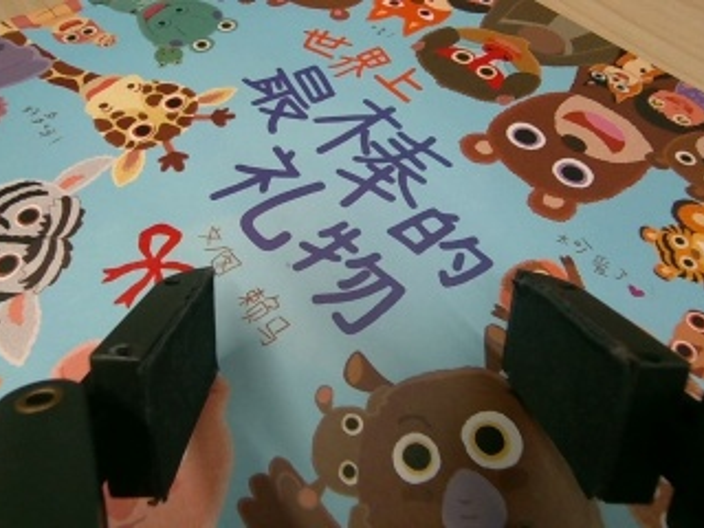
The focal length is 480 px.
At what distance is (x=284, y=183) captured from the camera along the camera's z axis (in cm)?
13.3

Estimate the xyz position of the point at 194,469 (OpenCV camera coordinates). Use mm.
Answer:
(-31, 41, 92)

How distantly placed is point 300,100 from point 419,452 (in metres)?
0.11

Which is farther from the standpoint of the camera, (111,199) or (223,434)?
(111,199)

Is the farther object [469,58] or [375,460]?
[469,58]

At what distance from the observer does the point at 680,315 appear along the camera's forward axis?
11.8 cm

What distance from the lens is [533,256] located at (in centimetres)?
12.5

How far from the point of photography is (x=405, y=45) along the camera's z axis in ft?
0.56

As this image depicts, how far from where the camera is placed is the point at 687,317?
0.387ft

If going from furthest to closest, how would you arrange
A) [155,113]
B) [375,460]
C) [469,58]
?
[469,58] → [155,113] → [375,460]

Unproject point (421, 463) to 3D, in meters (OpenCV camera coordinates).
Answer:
(0.013, 0.039, 0.096)

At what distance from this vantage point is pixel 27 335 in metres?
0.10

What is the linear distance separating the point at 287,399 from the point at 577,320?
0.191 ft

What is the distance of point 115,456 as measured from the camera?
61 millimetres

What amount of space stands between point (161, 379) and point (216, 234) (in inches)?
2.55

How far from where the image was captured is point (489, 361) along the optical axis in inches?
4.27

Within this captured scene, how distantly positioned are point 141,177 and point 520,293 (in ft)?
0.34

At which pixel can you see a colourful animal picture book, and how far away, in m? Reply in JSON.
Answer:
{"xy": [344, 166], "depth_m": 0.138}
